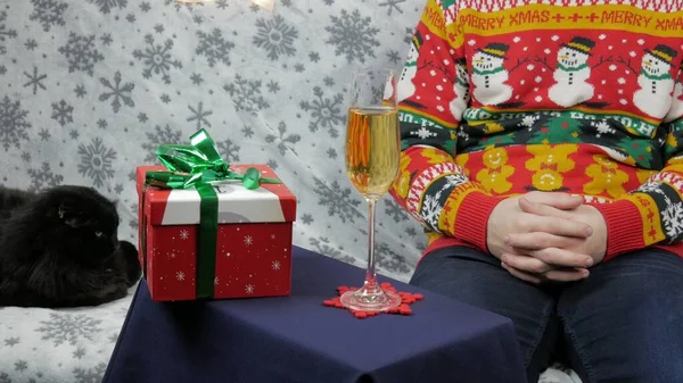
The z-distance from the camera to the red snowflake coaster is 1.24m.
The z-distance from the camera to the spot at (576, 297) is 1.47m.
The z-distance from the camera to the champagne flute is 1.22m.
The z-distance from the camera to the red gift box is 1.29m.
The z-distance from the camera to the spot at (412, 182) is 1.61m.
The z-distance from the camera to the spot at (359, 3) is 1.94m.
